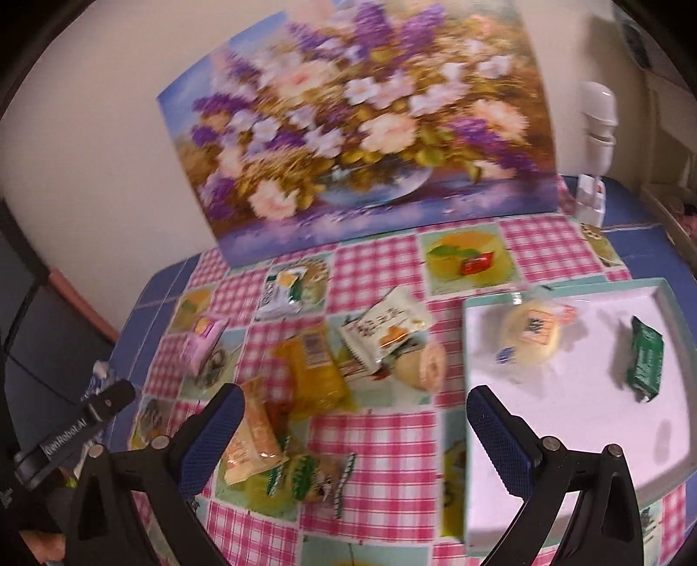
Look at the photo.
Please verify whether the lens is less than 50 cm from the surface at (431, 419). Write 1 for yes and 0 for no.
1
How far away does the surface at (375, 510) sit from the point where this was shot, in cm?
18 cm
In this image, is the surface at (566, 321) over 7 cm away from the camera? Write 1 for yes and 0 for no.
1
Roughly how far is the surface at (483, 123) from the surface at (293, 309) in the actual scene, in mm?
363 mm
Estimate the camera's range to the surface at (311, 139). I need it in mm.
322 mm
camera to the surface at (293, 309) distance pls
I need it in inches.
14 in
